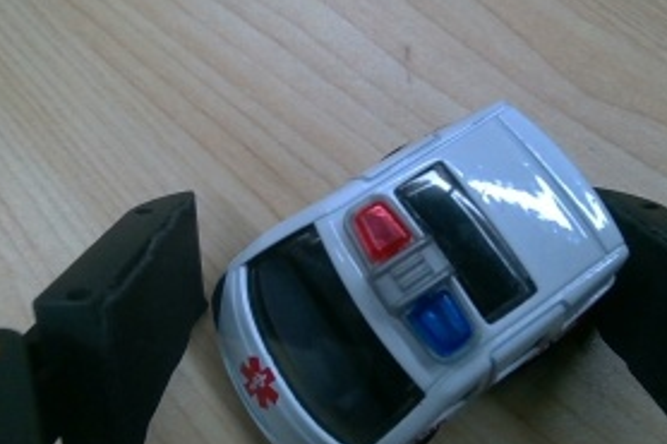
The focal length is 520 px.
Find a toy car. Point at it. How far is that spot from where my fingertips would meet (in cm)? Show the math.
Where the fingertips would meet: pixel (385, 212), depth ≈ 11.2 cm
Toy car: pixel (392, 298), depth ≈ 6.7 cm
Ahead = object depth − fingertip depth = 6.7 − 11.2 = -4.5 cm
Right of the fingertips ≈ -0.3 cm
Down from the fingertips ≈ 0.8 cm
Distance = √(ahead² + right² + down²) = √((-4.5)² + (-0.3)² + 0.8²) = 4.6 cm
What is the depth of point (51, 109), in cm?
11.5
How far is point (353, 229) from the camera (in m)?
0.07
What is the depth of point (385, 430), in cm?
7.1
